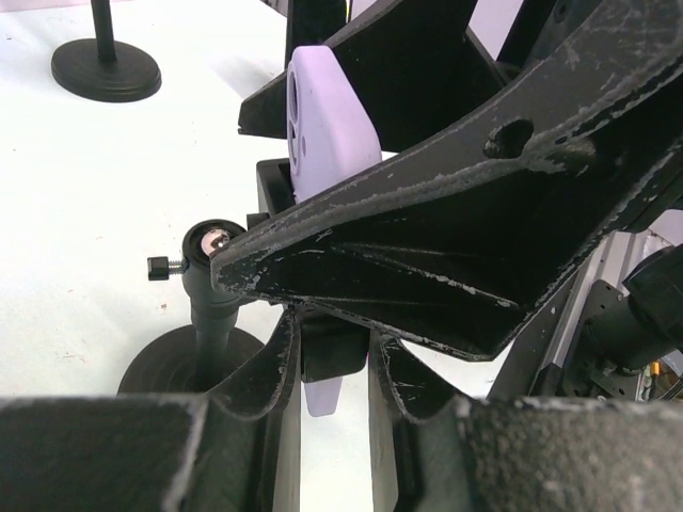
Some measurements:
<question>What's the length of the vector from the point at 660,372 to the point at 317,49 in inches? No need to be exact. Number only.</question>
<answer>20</answer>
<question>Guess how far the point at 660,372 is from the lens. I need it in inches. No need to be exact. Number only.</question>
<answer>18</answer>
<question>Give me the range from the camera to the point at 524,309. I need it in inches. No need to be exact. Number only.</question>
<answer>4</answer>
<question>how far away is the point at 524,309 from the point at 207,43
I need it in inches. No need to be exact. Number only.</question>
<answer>25</answer>
